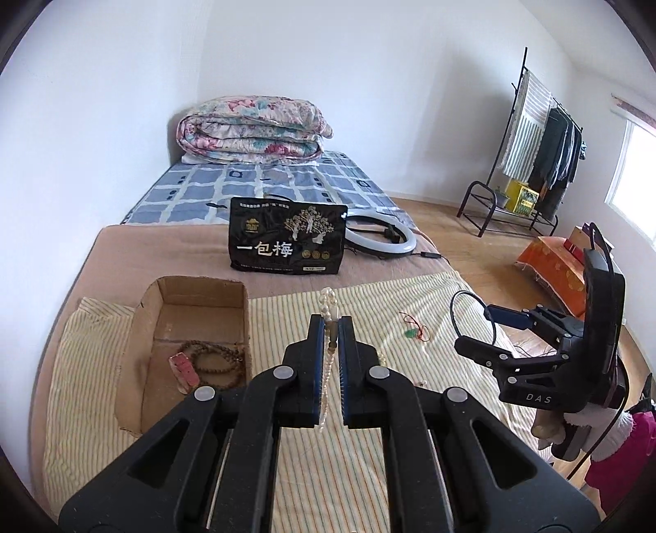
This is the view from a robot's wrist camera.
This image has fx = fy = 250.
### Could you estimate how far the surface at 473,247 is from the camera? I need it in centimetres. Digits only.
156.7

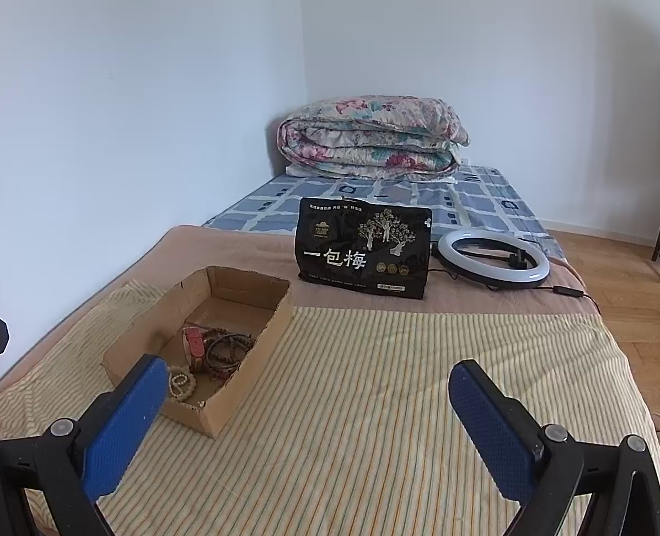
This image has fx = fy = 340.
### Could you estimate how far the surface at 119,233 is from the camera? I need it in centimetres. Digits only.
64.1

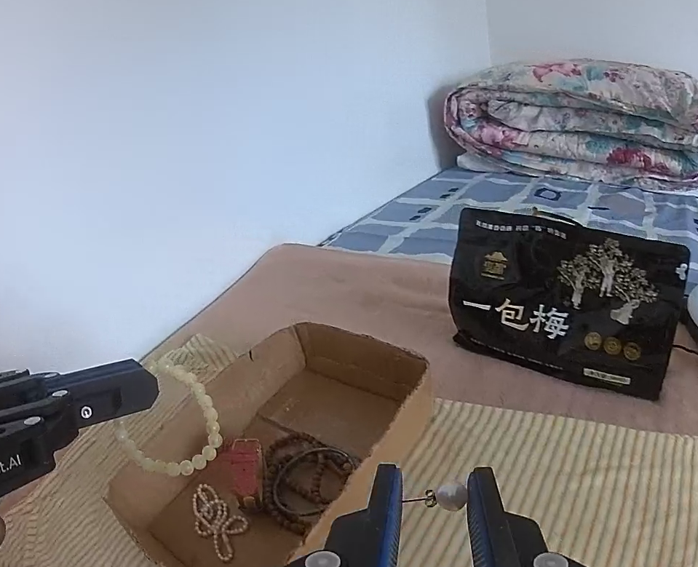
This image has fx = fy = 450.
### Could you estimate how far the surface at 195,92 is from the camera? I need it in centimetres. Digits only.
60.5

